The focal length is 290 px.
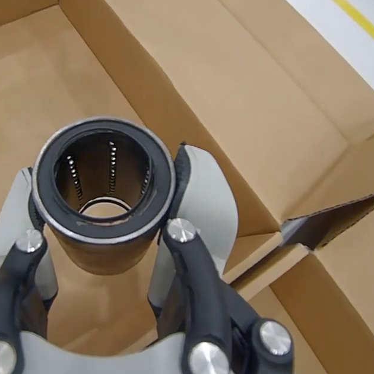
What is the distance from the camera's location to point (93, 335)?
8.07 inches

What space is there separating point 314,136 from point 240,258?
0.565ft

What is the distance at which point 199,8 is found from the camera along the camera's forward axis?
1.036 ft

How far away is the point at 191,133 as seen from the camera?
0.225 metres

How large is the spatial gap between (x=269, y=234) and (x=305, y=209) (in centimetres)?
3.0

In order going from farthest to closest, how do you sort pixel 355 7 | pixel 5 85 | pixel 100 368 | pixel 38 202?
pixel 355 7, pixel 5 85, pixel 38 202, pixel 100 368

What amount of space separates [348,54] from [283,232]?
1.499 meters

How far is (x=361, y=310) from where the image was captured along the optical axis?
20.8 centimetres

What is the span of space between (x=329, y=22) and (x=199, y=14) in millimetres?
1440

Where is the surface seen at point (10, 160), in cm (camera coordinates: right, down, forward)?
(-15.5, -2.2, 21.9)

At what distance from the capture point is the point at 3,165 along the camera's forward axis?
216mm

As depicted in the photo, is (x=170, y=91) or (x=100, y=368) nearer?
(x=100, y=368)

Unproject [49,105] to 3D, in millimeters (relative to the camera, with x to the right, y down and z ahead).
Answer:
(-131, -77, 243)

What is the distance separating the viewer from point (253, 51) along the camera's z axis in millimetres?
338

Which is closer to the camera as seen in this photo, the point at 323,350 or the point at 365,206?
the point at 365,206

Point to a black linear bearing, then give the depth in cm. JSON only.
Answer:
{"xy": [102, 247], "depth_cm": 9.3}

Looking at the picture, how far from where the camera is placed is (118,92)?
0.270 m

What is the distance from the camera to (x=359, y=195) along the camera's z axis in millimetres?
198
